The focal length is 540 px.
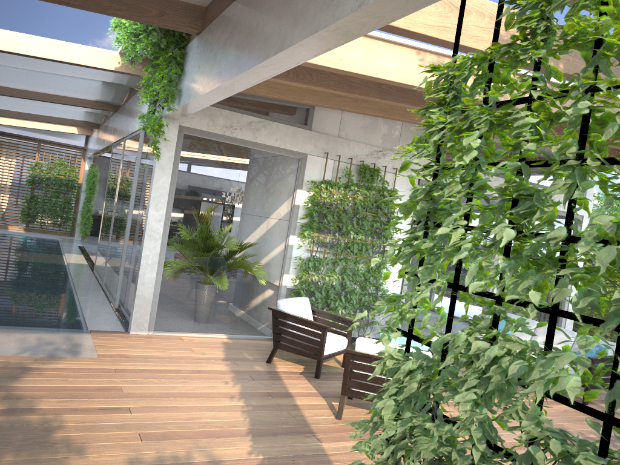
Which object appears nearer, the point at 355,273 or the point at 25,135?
the point at 355,273

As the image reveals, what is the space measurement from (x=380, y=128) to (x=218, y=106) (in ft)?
8.23

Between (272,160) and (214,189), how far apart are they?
0.91 m

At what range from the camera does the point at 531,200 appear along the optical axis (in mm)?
1603

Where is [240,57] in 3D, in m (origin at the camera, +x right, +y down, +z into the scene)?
(-0.52, -1.32, 4.06)

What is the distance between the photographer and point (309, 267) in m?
7.55

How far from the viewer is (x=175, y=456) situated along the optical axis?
11.8 feet

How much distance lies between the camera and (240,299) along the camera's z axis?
23.9 feet

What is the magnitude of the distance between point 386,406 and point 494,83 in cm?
123

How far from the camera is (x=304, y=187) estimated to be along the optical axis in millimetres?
7567

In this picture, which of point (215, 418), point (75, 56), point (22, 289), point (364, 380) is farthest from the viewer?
point (22, 289)

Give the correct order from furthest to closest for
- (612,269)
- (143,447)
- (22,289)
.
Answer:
(22,289) > (143,447) > (612,269)

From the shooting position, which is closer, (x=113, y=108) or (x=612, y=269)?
(x=612, y=269)

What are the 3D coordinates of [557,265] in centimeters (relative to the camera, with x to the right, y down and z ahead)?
(68, 9, 149)

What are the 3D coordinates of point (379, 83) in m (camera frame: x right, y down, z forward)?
(0.82, -1.76, 6.33)

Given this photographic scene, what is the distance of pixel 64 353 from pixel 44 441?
6.86 ft

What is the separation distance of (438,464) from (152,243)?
5443mm

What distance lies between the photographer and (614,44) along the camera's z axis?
4.84ft

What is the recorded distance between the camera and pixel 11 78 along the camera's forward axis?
9.49 meters

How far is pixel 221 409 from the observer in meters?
4.59

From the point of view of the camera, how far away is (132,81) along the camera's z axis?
8.56 meters

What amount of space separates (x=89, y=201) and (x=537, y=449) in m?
17.2

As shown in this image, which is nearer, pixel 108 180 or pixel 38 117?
pixel 108 180
